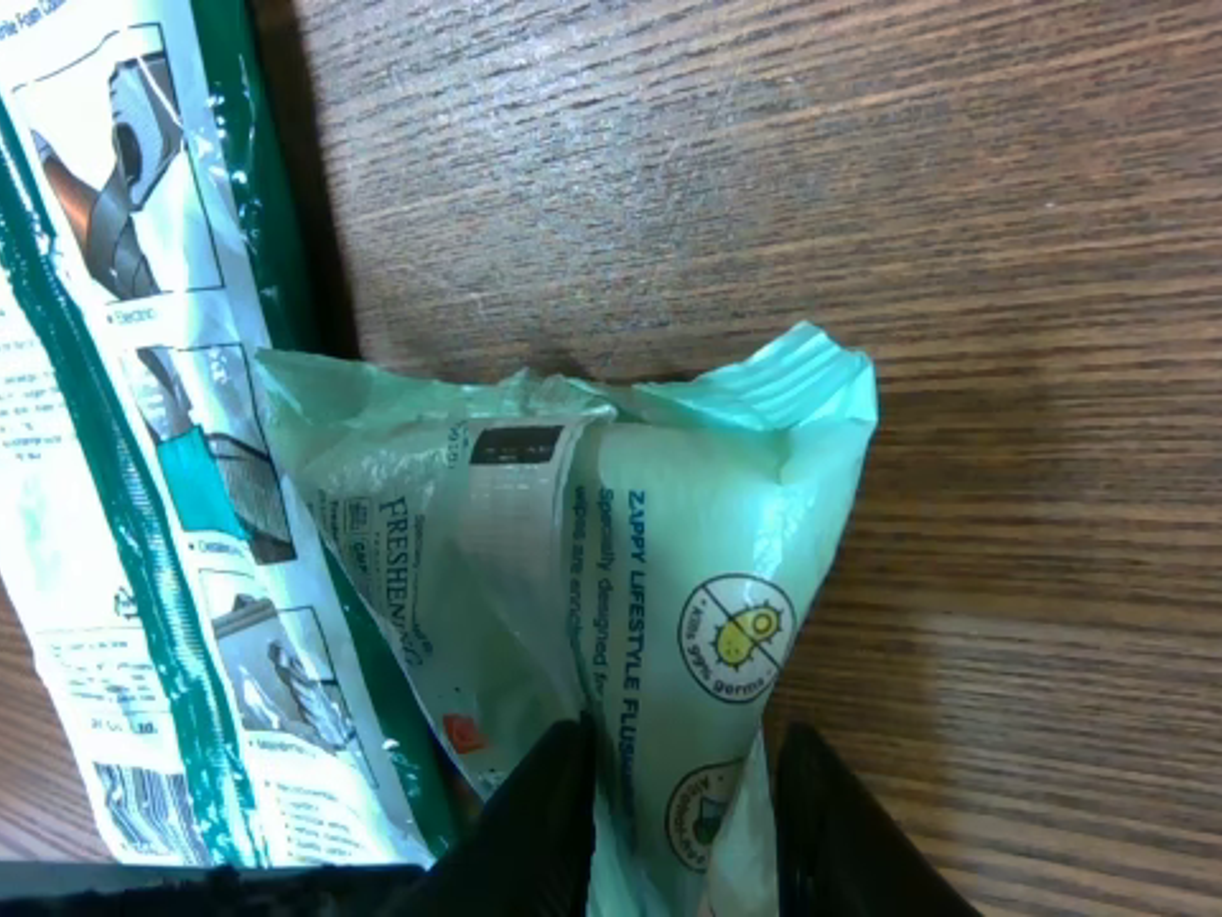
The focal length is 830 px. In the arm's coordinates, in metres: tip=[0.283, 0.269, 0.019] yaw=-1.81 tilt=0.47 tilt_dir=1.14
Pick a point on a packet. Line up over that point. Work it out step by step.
Packet: at (586, 556)
Where the gripper would land: (682, 760)
Gap right in the image ≈ -0.008 m
Gap up in the image ≈ 0.027 m
Image right, in the arm's axes = (cos(yaw), sin(yaw)) = (cos(-1.81), sin(-1.81)) = (-0.237, -0.972)
Image up, in the arm's axes = (-sin(yaw), cos(yaw)) = (0.972, -0.237)
Move = gap right × image right + gap up × image up = -0.008 × (-0.237, -0.972) + 0.027 × (0.972, -0.237) = (0.028, 0.001) m
Goal = tip + move = (0.283, 0.269) + (0.028, 0.001) = (0.311, 0.270) m
Distance to move = √(0.028² + 0.001²) = 0.028 m
Lined up before the move (within 0.02 m)? 0.028 ≥ 0.02, so no
